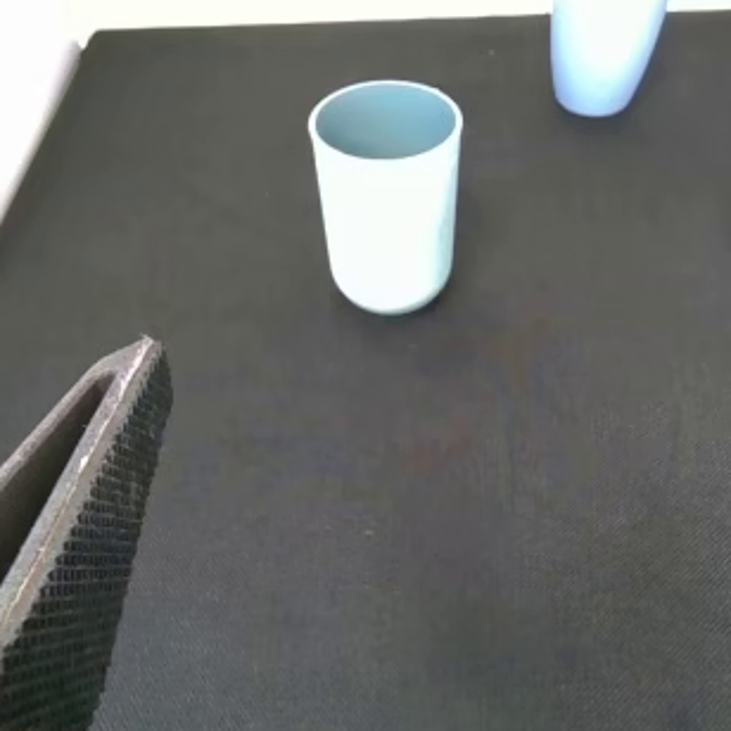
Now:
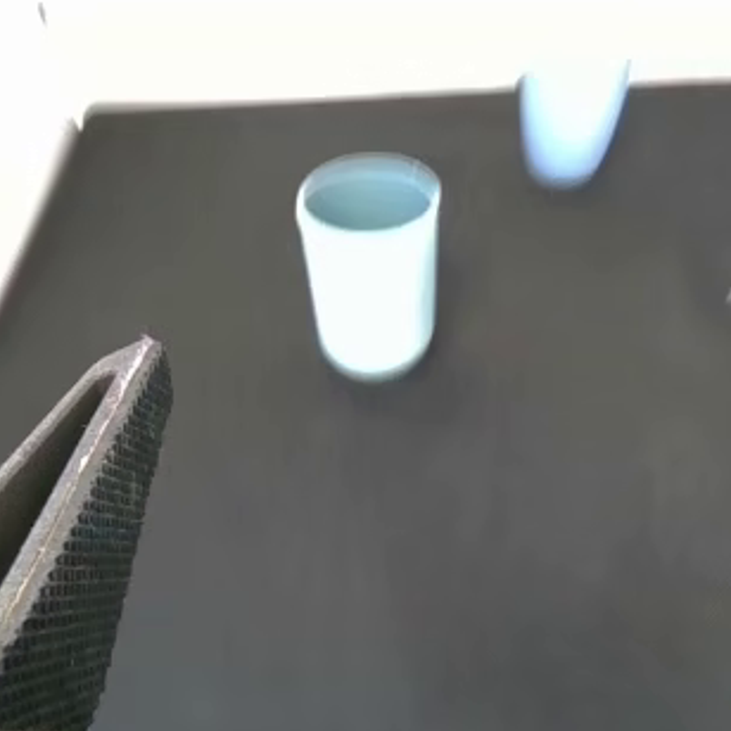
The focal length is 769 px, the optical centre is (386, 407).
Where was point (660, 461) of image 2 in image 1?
[688, 411]
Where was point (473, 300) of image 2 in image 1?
[494, 236]
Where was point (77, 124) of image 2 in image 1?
[80, 44]
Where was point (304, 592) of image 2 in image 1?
[310, 535]
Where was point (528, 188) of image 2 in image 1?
[558, 117]
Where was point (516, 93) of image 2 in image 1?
[547, 18]
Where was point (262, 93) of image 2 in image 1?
[276, 13]
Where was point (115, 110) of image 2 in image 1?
[121, 31]
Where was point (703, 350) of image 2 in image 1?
out of view
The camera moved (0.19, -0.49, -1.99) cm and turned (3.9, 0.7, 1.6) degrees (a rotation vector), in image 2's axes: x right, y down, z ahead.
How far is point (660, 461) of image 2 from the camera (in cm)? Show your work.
In image 1: (688, 411)
Lens distortion: small
With the camera's turn undone = (688, 411) rotated by (-3.9, -0.7, -1.6) degrees = (679, 455)
Disparity in x = 679 - 660 = 19 px
Pixels from centre = 679 - 386 = 293 px
Depth = (focal length * move right - pixels from centre * move ahead) / disparity = (769 * 0.19 - 293 * (-1.99)) / 19 = (146.11 - (-583.07)) / 19 = 729.18 / 19 = 38.4 cm
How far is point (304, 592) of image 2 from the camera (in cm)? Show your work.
In image 1: (310, 535)
Lens distortion: small
With the camera's turn undone = (310, 535) rotated by (-3.9, -0.7, -1.6) degrees = (304, 592)
Disparity in x = 304 - 304 = 0 px, too small to triangulate
Depth ≈ 34.9 cm
